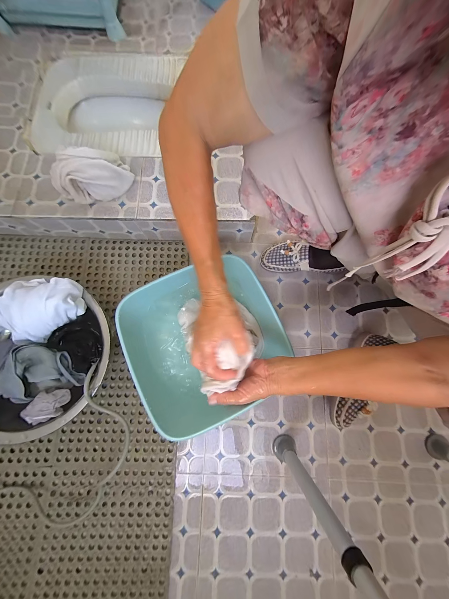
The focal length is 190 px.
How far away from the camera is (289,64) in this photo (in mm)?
129

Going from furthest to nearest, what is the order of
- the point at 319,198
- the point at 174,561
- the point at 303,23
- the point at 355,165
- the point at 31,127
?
the point at 31,127
the point at 174,561
the point at 319,198
the point at 355,165
the point at 303,23

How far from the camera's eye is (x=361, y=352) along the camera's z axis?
296mm

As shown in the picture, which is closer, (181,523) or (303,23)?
(303,23)

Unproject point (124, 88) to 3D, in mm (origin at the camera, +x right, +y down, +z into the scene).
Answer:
(-314, -665, 601)

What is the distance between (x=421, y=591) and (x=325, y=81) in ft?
3.067

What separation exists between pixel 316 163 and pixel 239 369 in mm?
279

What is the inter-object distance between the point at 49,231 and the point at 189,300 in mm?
451

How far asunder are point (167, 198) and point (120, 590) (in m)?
0.882

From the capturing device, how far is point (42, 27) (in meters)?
0.607

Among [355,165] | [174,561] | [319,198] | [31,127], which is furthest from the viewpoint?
[31,127]

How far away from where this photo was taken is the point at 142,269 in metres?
0.546

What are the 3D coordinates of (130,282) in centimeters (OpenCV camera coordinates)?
(-26.6, -4.8, 53.8)

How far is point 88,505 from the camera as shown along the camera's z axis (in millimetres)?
435

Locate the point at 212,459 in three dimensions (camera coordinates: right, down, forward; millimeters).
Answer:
(-28, 383, 458)

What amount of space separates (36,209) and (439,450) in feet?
3.795

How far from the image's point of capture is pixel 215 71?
0.170 metres

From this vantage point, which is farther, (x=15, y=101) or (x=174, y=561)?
(x=15, y=101)

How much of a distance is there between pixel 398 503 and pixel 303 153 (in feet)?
2.509

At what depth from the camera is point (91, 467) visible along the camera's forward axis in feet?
1.472

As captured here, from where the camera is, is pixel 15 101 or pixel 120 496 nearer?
pixel 120 496

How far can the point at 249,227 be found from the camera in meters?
0.496

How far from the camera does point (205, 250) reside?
0.258 metres
